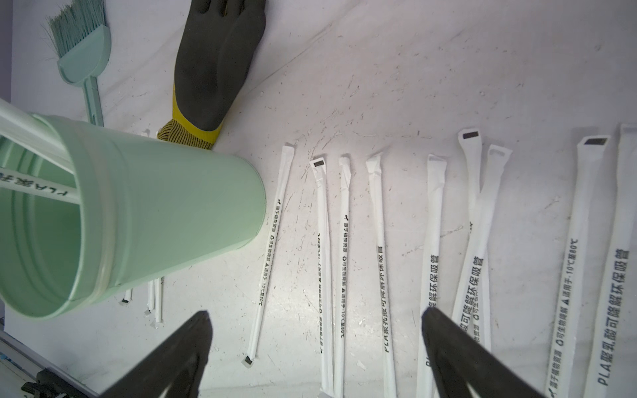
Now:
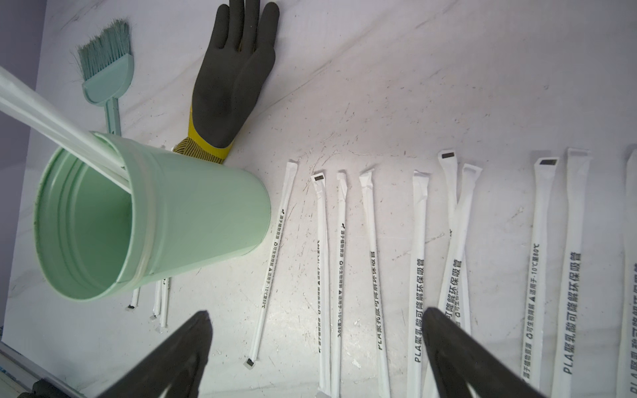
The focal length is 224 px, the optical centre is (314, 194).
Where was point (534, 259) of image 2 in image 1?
[571, 256]
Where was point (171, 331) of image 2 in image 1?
[169, 328]
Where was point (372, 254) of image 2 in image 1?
[380, 249]
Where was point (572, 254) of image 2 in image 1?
[618, 251]
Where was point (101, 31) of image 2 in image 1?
[72, 1]
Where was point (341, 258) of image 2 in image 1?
[345, 253]
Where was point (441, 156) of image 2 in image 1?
[462, 136]
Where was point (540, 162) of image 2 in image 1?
[586, 142]
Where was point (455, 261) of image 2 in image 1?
[475, 258]
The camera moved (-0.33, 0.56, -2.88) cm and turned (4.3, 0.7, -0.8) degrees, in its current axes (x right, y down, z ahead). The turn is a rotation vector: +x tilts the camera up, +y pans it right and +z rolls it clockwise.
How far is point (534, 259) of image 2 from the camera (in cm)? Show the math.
Same point in image 1: (571, 256)
Lens distortion: small
With the camera's turn undone = (571, 256) rotated by (-4.3, -0.7, 0.8) degrees = (570, 277)
Shift in x = 570 - 534 = 36 px
Pixels from centre = 570 - 314 = 256 px
Depth = (focal length × move right - pixels from centre × move ahead) / shift = (224 × (-0.33) - 256 × (-2.88)) / 36 = (-73.92 - (-737.28)) / 36 = 663.36 / 36 = 18.4 cm
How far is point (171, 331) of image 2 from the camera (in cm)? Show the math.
Same point in image 1: (169, 328)
Lens distortion: small, but non-square pixels can throw off triangulation
Depth by eye ≈ 31.2 cm
